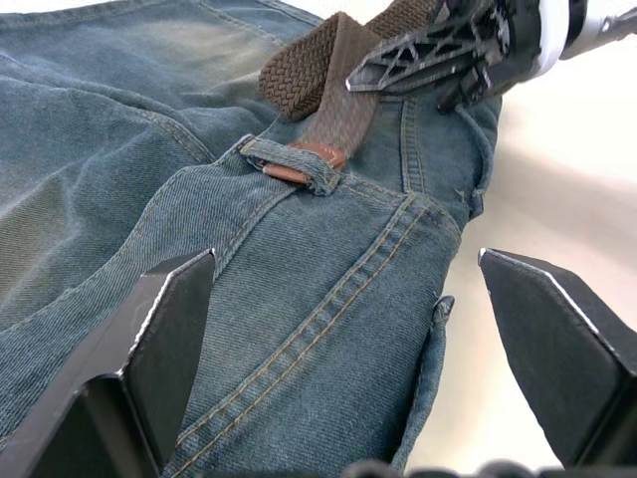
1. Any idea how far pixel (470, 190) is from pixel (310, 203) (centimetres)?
9.3 centimetres
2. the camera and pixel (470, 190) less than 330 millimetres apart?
yep
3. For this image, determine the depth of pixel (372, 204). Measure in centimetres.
18.6 centimetres
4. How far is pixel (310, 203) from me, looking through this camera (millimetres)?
185 millimetres
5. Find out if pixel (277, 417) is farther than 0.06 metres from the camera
yep
